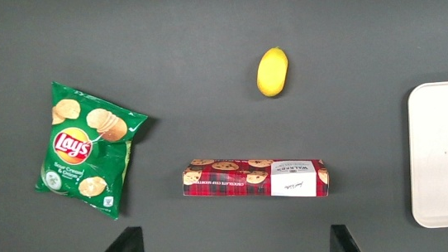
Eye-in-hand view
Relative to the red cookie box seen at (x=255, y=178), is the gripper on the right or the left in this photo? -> left
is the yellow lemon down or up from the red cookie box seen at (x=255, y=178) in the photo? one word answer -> up
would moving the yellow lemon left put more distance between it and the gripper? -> no
